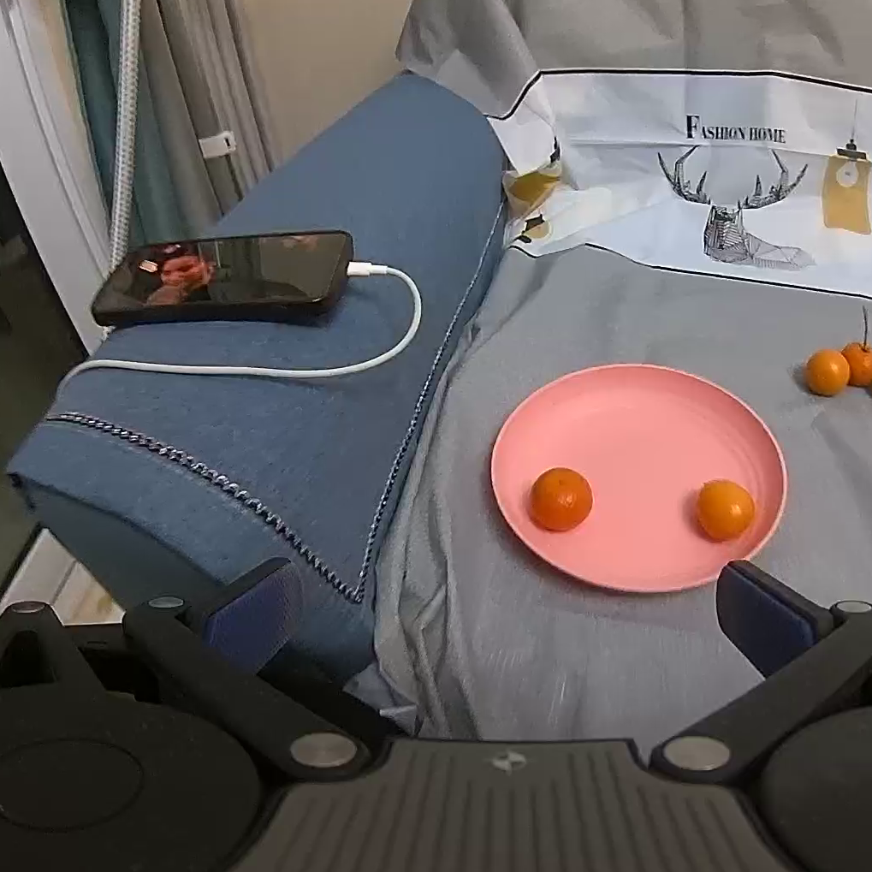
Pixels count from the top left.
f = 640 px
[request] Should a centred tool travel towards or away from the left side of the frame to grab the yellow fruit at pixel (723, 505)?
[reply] Away from.
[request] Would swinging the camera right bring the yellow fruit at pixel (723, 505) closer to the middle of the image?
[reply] Yes.
